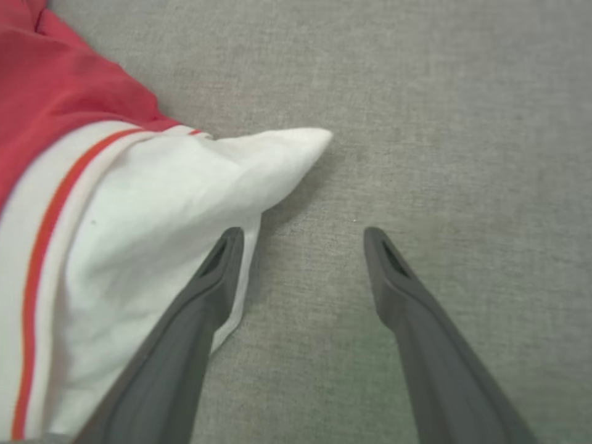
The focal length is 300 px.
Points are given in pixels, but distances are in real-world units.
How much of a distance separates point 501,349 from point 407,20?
0.573 feet

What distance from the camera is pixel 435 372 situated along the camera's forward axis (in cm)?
6.2

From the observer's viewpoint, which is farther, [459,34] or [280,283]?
[459,34]

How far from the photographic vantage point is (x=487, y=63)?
0.502ft

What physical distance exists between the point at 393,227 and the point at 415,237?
1.1cm

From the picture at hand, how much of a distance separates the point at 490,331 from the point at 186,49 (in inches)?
8.41

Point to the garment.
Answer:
[29,185]

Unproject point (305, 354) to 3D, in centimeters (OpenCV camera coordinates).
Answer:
(0.4, 5.7, 12.9)

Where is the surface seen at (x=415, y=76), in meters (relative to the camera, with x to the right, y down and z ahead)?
(0.062, -0.076, 0.153)

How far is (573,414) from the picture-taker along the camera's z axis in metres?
0.113

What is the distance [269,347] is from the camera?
13.1 cm

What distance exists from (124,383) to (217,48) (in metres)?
0.175

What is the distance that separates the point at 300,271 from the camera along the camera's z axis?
0.134m

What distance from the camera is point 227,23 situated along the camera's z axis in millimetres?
177

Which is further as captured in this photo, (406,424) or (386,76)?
(386,76)

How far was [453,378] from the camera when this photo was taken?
6.0 cm

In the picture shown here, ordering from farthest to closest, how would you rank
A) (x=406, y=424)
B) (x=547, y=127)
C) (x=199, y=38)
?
1. (x=199, y=38)
2. (x=547, y=127)
3. (x=406, y=424)

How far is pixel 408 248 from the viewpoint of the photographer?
0.132 m
